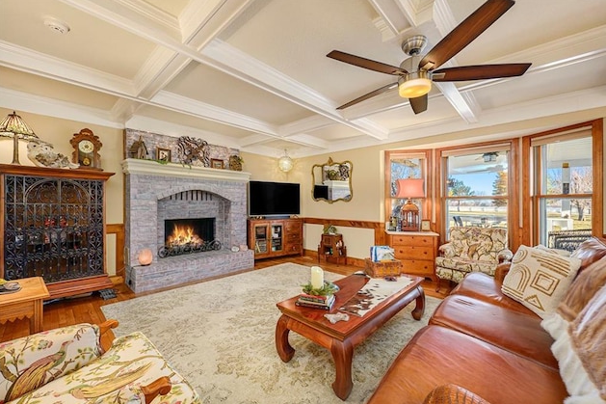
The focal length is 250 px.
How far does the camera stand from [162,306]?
9.83 feet

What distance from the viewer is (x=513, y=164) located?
3736 millimetres

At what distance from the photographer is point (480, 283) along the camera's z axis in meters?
2.37

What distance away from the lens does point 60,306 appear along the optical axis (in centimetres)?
304

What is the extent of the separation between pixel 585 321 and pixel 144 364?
7.06ft

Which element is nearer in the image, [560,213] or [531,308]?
[531,308]

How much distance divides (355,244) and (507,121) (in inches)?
121

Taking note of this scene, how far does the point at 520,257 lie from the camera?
216cm

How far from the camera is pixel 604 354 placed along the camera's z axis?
3.09 feet

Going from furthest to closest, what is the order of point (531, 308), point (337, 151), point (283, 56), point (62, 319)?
point (337, 151), point (62, 319), point (283, 56), point (531, 308)

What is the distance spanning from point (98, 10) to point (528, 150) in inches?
194

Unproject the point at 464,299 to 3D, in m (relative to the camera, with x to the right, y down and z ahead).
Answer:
(1.32, 0.79, 2.04)

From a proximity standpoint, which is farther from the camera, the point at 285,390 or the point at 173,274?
the point at 173,274

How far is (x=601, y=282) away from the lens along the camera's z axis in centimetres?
135

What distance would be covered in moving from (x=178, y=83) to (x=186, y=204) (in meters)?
2.41

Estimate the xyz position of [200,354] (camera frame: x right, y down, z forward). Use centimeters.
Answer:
(-83, 124, 206)

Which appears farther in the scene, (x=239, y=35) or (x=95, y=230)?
(x=95, y=230)

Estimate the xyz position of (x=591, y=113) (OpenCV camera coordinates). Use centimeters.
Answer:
(325, -100, 283)

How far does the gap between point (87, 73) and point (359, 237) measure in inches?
180

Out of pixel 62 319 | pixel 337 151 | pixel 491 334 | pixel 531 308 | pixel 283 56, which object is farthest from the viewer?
pixel 337 151

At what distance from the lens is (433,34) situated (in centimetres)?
175

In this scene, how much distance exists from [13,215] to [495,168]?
6315mm

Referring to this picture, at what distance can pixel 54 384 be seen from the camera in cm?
117
